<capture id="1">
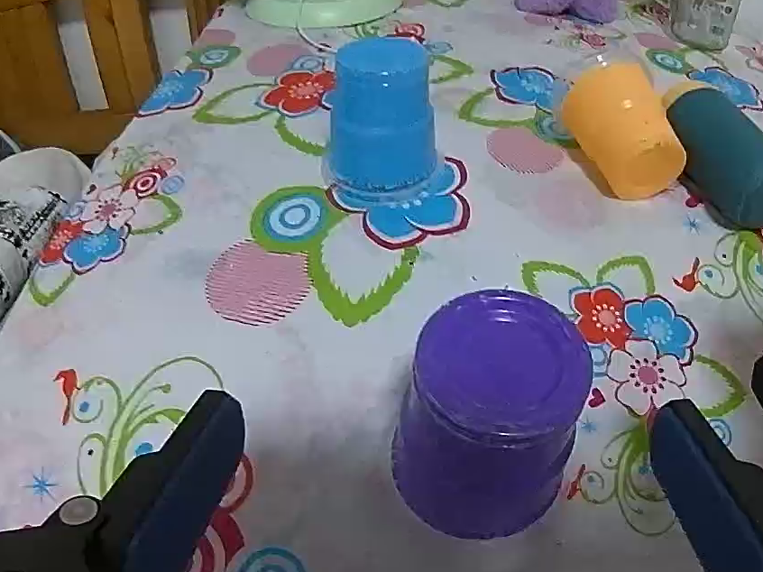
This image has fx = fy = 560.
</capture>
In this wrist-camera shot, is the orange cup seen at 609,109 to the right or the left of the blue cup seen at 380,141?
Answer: Right.
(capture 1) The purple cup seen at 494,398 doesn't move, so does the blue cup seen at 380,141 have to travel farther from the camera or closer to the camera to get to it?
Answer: Closer.
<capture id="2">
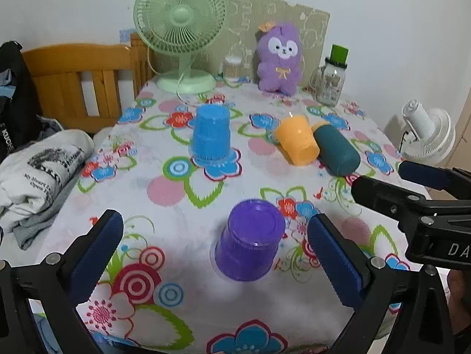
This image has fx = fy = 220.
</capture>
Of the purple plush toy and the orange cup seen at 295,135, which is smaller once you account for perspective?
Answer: The orange cup.
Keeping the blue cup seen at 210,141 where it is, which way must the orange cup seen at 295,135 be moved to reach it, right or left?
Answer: Left.
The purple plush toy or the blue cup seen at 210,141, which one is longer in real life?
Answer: The purple plush toy.
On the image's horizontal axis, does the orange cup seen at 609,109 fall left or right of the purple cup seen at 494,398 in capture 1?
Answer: Right.
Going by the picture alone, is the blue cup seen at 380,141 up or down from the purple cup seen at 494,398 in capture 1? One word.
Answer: Up.
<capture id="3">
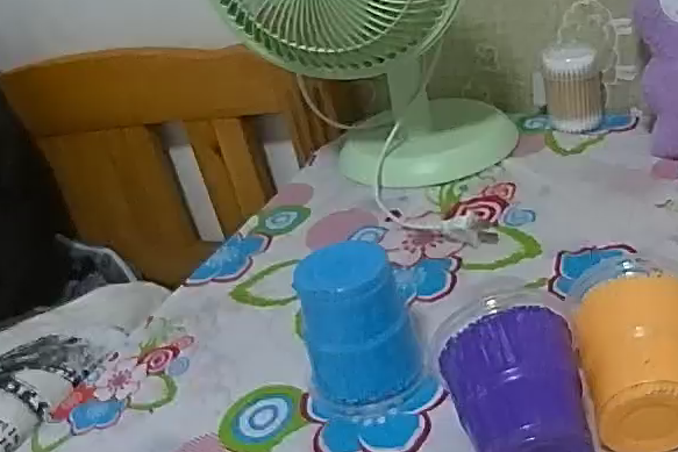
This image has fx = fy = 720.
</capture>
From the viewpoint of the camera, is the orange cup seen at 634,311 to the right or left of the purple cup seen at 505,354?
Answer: Right.
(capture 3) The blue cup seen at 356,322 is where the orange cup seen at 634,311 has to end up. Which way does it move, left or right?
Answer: Left.
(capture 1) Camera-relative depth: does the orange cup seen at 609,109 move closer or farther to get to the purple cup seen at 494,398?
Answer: Closer.
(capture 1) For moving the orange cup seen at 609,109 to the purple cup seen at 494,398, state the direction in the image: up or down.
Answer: Down.
